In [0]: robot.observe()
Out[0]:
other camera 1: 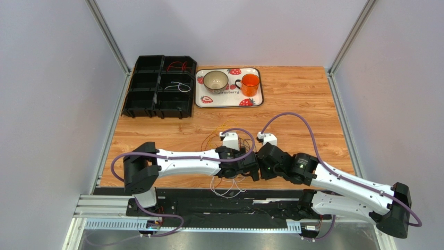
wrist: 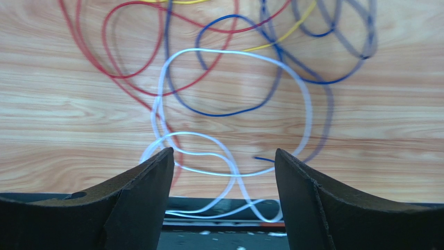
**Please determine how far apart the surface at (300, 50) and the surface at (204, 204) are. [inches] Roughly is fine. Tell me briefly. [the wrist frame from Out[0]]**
Straight line: 7 inches.

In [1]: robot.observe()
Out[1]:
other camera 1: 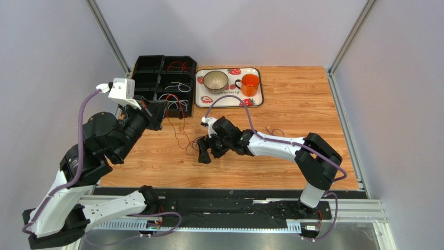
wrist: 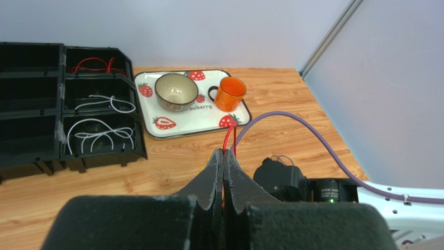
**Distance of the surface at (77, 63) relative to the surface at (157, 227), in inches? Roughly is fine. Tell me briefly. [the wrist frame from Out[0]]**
About 6 inches, straight-line.

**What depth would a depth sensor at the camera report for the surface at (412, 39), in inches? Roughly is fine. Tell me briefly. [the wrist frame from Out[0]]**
Maybe 8 inches.

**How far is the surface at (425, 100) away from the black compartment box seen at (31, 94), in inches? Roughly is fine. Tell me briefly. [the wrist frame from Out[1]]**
Around 44 inches.

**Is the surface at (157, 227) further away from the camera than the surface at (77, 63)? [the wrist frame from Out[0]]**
No.

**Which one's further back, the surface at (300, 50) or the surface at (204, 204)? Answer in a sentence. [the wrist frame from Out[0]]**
The surface at (204, 204) sits farther back.

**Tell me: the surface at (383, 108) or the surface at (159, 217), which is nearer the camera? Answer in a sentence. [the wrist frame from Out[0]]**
The surface at (159, 217) is nearer.

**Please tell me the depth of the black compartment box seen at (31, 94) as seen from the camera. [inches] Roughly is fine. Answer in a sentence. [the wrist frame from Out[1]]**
The depth is 23 inches.

